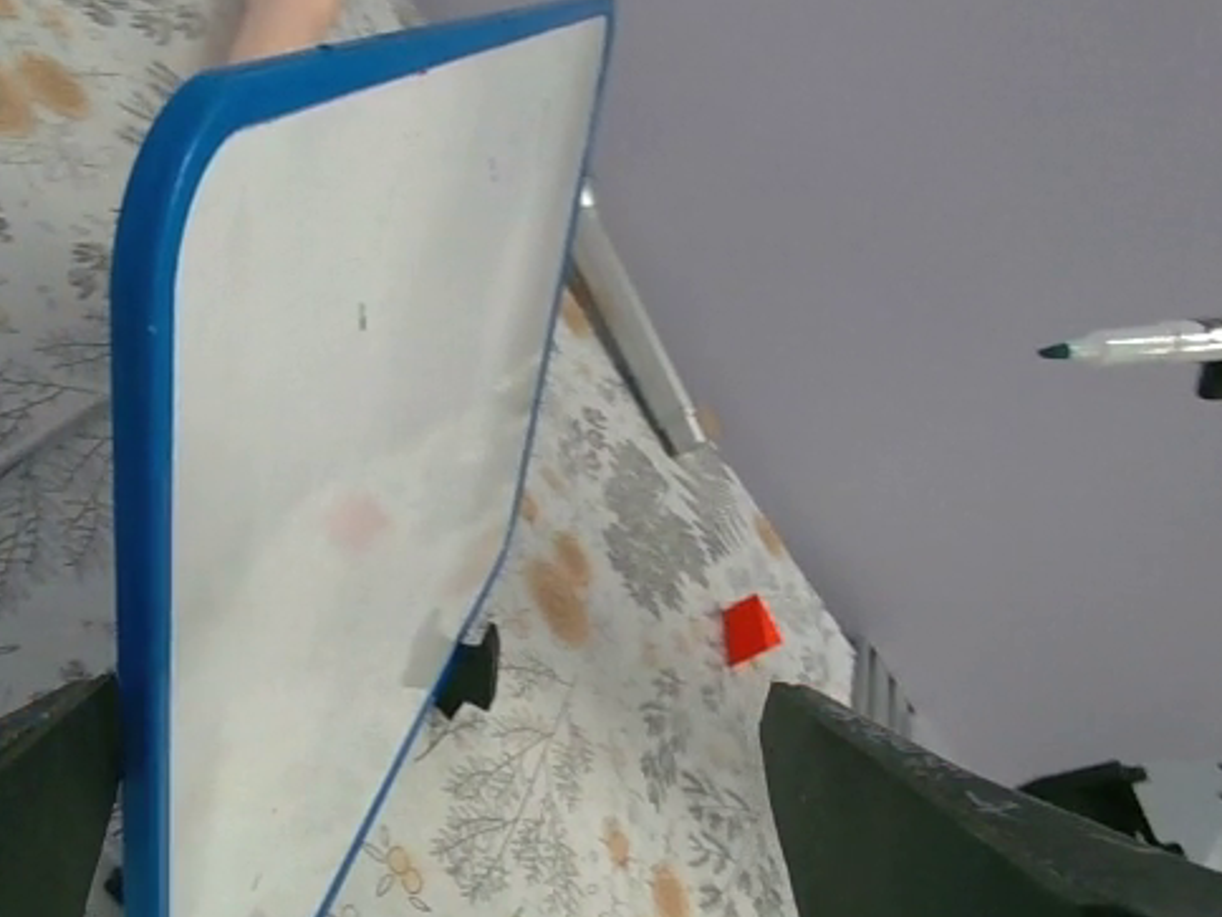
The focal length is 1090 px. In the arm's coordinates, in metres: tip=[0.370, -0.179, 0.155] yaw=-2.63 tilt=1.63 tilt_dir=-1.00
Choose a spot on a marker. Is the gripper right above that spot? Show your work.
Marker: pixel (1208, 339)
Going straight down, the gripper lands at: (212, 843)
Error right in the picture ≈ 0.137 m
Error up in the picture ≈ 0.120 m
Picture right, in the arm's axes = (cos(yaw), sin(yaw)) = (cos(-2.63), sin(-2.63)) = (-0.872, -0.490)
Picture up, in the arm's axes = (-sin(yaw), cos(yaw)) = (0.490, -0.872)
Move = error right × picture right + error up × picture up = 0.137 × (-0.872, -0.490) + 0.120 × (0.490, -0.872) = (-0.061, -0.172) m
Target = tip + move = (0.370, -0.179) + (-0.061, -0.172) = (0.309, -0.351) m
Length of the move = √((-0.061)² + (-0.172)²) = 0.182 m
Lined up (within 0.02 m)? 0.182 ≥ 0.02, so no
